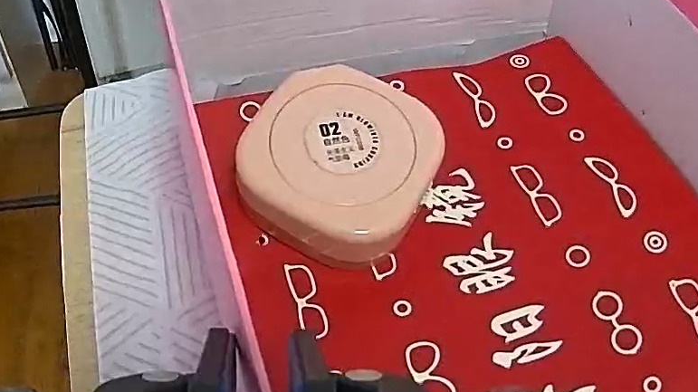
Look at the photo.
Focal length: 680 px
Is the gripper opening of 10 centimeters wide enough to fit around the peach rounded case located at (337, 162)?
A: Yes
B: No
A
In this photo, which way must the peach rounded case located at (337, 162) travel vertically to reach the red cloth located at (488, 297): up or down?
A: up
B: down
B
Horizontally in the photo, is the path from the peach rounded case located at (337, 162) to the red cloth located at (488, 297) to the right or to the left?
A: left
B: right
B
